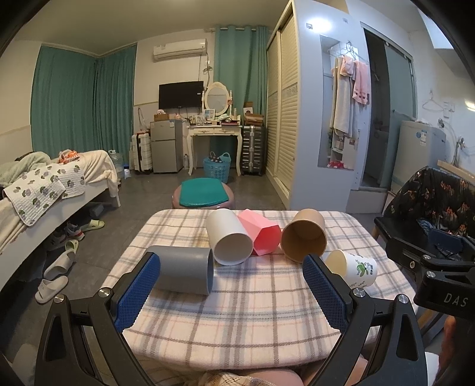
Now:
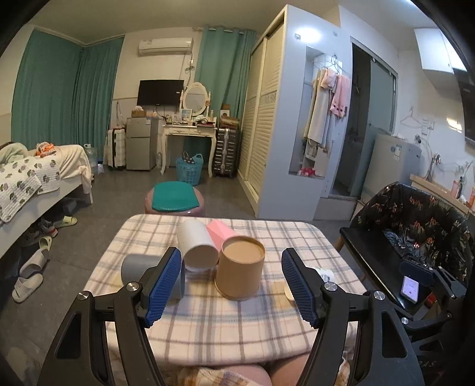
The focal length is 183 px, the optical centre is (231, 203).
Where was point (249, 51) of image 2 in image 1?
[264, 47]
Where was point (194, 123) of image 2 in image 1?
[218, 123]
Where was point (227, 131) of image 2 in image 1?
[252, 128]
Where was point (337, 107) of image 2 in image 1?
[359, 94]
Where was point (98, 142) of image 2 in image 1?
[123, 148]
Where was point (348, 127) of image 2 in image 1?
[372, 116]
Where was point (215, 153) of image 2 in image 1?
[243, 151]
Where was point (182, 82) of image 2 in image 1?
[201, 83]
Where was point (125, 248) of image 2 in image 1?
[149, 243]
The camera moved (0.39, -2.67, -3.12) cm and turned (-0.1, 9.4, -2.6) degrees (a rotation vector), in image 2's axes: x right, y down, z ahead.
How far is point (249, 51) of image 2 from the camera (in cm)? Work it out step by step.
Same point in image 1: (264, 47)
Lens distortion: too large to triangulate
Estimated depth ≈ 217.4 cm
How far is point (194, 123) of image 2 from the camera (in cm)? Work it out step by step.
Same point in image 1: (218, 123)
Lens distortion: too large to triangulate
Estimated depth ≈ 236.4 cm
